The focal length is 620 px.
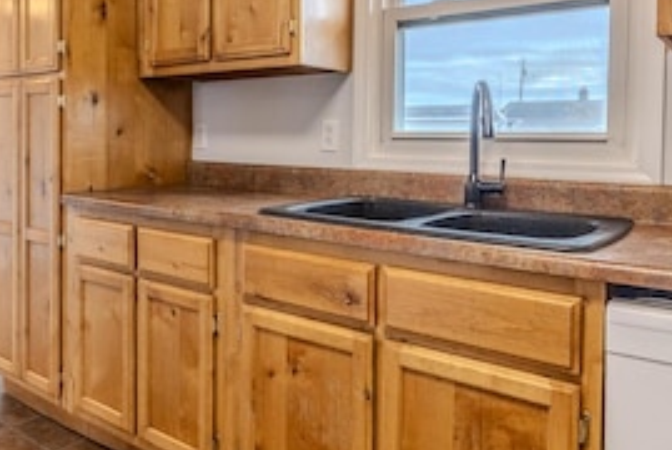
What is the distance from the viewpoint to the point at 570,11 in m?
1.95

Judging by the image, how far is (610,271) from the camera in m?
1.26

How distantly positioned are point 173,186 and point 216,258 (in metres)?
0.94

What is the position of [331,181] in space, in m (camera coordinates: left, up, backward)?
(0.03, 0.18, -2.36)

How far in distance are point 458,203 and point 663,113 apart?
0.63 m

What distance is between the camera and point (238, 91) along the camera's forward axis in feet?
8.56

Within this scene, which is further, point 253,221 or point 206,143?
point 206,143

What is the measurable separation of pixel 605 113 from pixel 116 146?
180cm

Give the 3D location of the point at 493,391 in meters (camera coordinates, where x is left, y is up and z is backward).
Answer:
(-0.32, -0.34, -1.44)

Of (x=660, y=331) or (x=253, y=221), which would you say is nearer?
(x=660, y=331)

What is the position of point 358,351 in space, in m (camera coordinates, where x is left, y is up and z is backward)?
(-0.04, -0.30, -1.62)

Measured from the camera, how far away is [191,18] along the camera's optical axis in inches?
90.5

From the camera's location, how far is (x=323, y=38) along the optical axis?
2.15 meters

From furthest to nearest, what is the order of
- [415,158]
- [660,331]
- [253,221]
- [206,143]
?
[206,143], [415,158], [253,221], [660,331]

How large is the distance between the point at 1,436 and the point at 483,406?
197cm

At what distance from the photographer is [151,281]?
6.71ft

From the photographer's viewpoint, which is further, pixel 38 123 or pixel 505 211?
pixel 38 123

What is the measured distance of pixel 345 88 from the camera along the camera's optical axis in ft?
7.64

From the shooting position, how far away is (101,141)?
2.43m

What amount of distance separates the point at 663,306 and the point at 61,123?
2043 millimetres

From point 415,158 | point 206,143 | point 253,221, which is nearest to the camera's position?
point 253,221

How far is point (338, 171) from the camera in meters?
2.34

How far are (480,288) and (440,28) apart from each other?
1.12 metres
